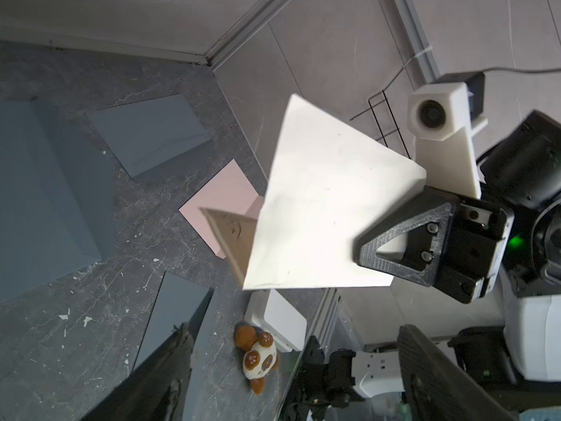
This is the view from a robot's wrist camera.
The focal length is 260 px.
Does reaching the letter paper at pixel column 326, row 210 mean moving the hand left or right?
right
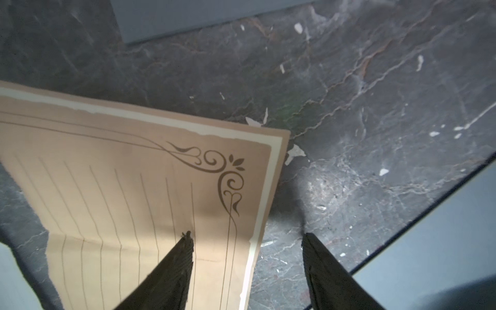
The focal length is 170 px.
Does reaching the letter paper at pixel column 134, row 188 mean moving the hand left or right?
left
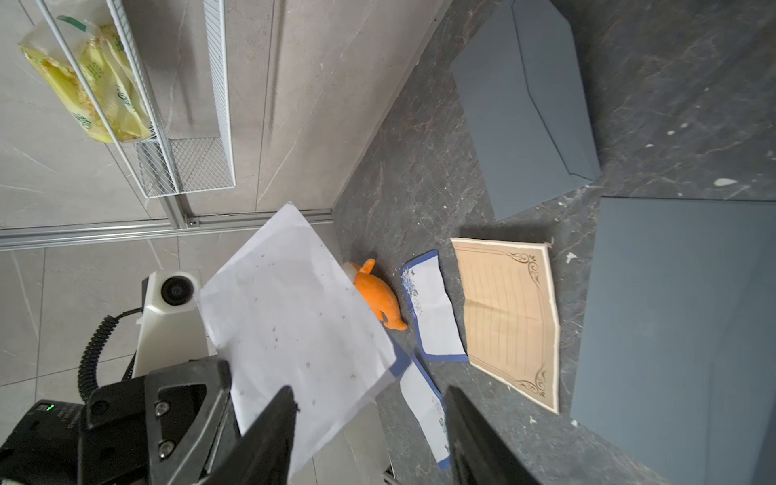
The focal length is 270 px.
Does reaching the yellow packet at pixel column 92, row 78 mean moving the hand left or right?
left
